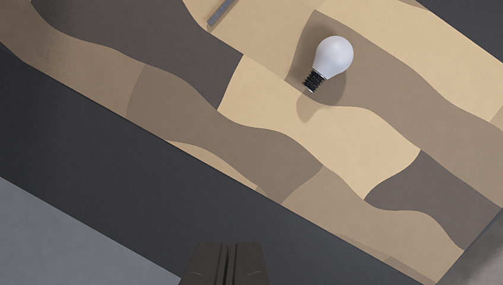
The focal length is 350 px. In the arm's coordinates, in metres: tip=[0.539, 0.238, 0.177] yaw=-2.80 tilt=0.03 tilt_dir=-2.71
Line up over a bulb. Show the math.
Bulb: pixel (329, 61)
Spot straight below the gripper: (239, 117)
Offset right in the picture ~ 0.077 m
Offset up in the picture ~ 0.053 m
Picture right, in the arm's axes = (cos(yaw), sin(yaw)) = (cos(-2.80), sin(-2.80)) = (-0.942, -0.335)
Picture up, in the arm's axes = (-sin(yaw), cos(yaw)) = (0.335, -0.942)
Move = offset right * picture right + offset up * picture up = 0.077 * (-0.942, -0.335) + 0.053 * (0.335, -0.942) = (-0.055, -0.076) m
Goal = tip + move = (0.539, 0.238) + (-0.055, -0.076) = (0.484, 0.162) m
Distance to move = sqrt((-0.055)**2 + (-0.076)**2) = 0.094 m
Already lined up (within 0.02 m)? 0.094 >= 0.02, so no
